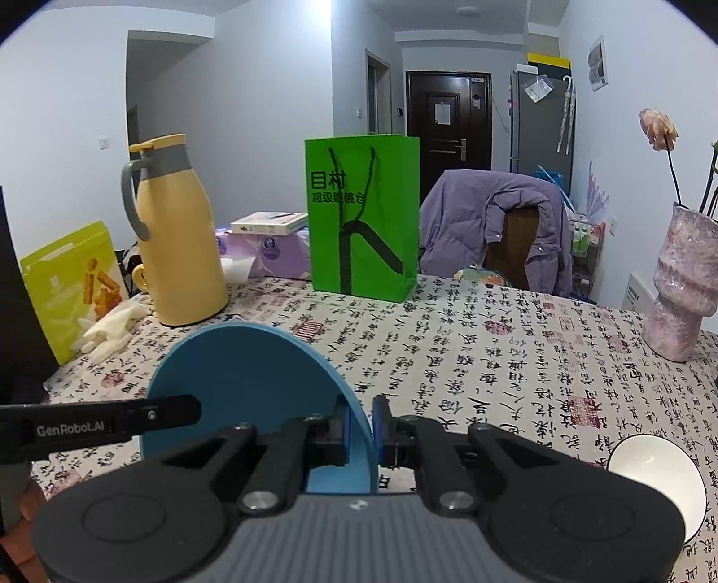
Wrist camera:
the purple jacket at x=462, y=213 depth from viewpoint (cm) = 108
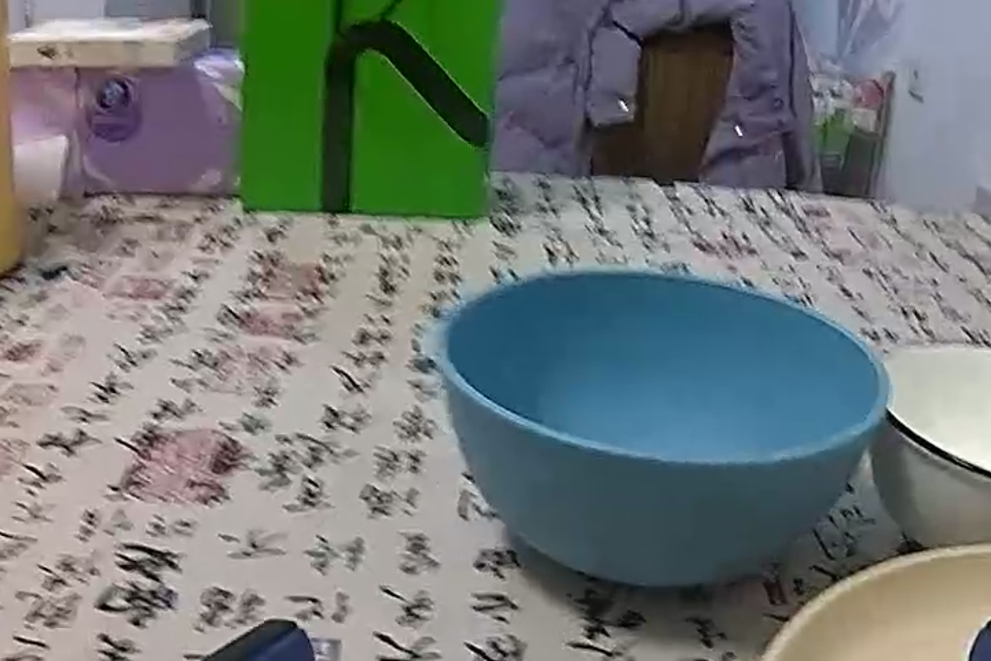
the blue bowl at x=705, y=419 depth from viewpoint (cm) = 40
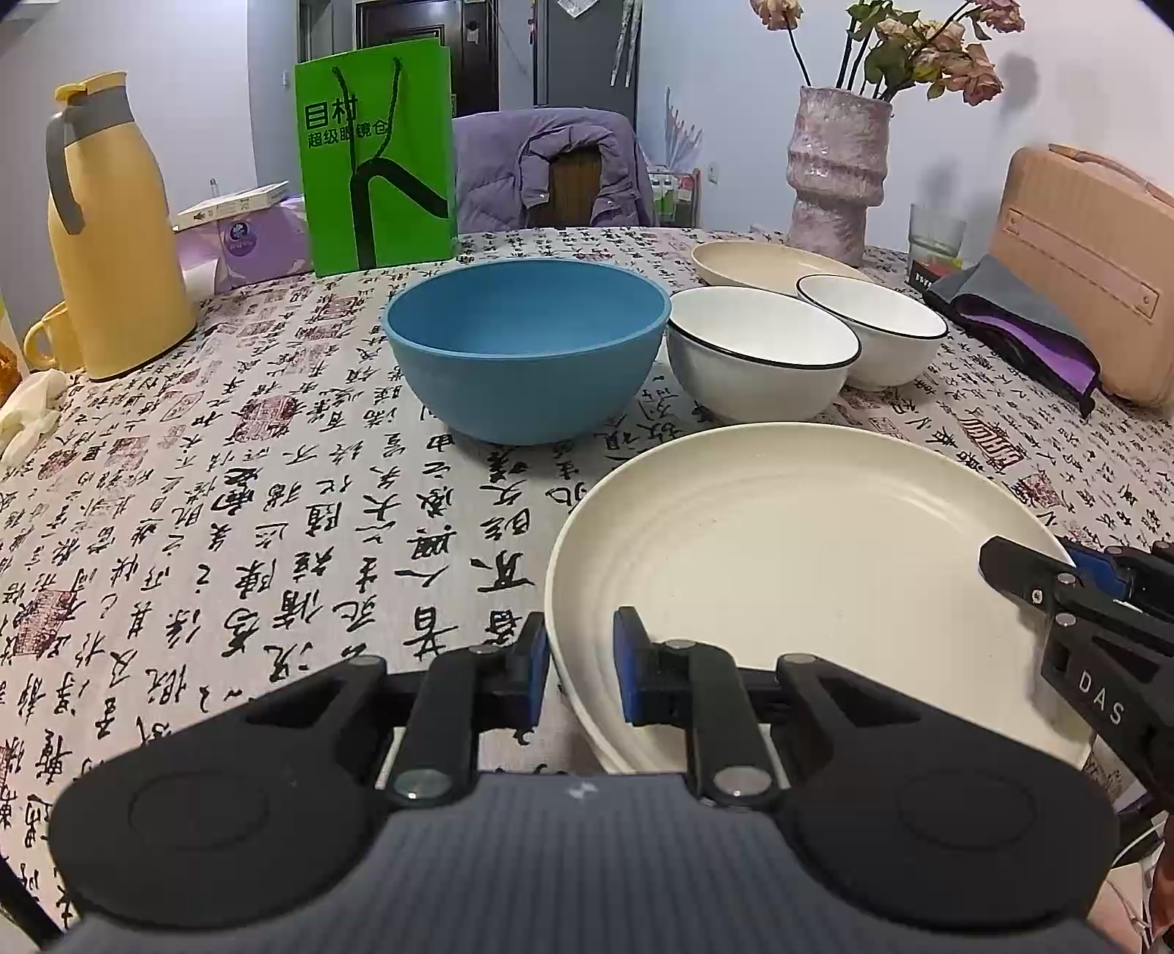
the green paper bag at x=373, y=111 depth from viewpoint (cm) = 47
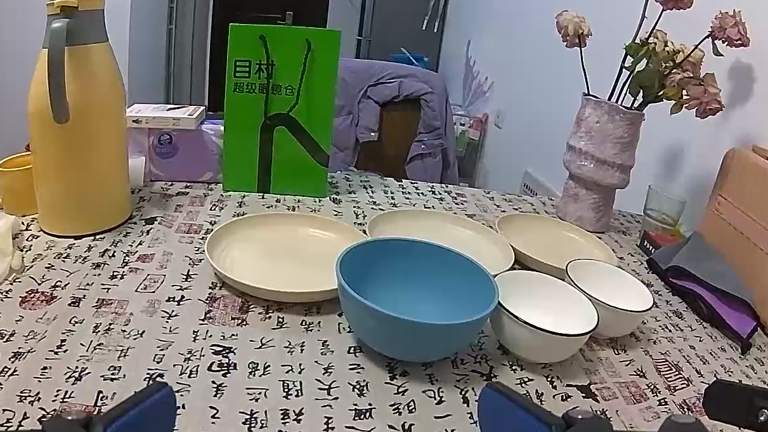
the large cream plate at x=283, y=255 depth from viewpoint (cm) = 59
